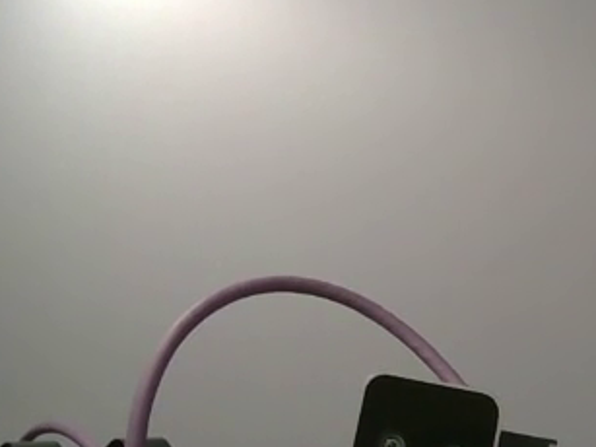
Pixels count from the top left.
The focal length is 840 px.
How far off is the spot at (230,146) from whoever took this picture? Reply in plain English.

The camera sees the spot at (230,146) at a depth of 30.0 inches.

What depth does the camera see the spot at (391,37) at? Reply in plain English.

The estimated depth of the spot at (391,37) from the camera is 30.2 inches.

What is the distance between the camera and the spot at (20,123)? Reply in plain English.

By my estimate, the spot at (20,123) is 30.1 inches from the camera.

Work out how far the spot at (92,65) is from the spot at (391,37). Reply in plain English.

The direct distance between the spot at (92,65) and the spot at (391,37) works out to 10.3 inches.

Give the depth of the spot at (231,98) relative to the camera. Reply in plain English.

Seen from the camera, the spot at (231,98) lies at a depth of 30.1 inches.

